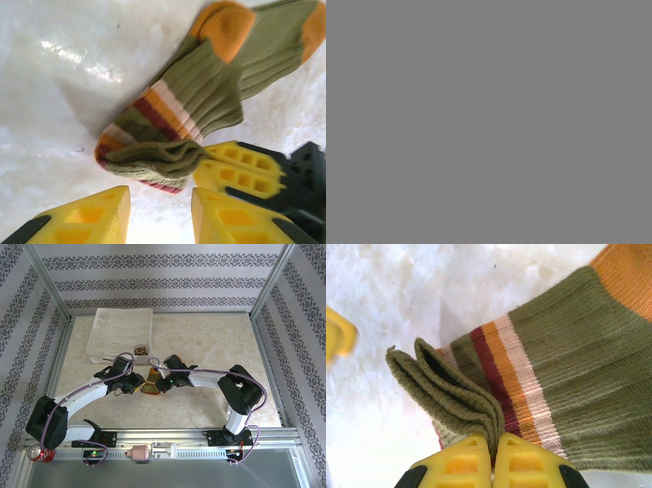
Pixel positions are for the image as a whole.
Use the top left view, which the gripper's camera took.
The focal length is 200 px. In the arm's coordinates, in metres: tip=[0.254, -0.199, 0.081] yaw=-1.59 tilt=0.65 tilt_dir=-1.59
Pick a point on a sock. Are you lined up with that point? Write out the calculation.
Sock: at (193, 97)
Going straight down, the gripper lands at: (110, 144)
Gap right in the image ≈ 0.073 m
Gap up in the image ≈ 0.019 m
Image right, in the arm's axes = (cos(yaw), sin(yaw)) = (cos(-1.59), sin(-1.59)) = (-0.019, -1.000)
Image up, in the arm's axes = (-sin(yaw), cos(yaw)) = (1.000, -0.019)
Move = gap right × image right + gap up × image up = 0.073 × (-0.019, -1.000) + 0.019 × (1.000, -0.019) = (0.018, -0.073) m
New position = tip + move = (0.254, -0.199) + (0.018, -0.073) = (0.272, -0.272) m
Distance to move = √(0.018² + (-0.073)²) = 0.075 m
Lined up (within 0.02 m)? 0.075 ≥ 0.02, so no
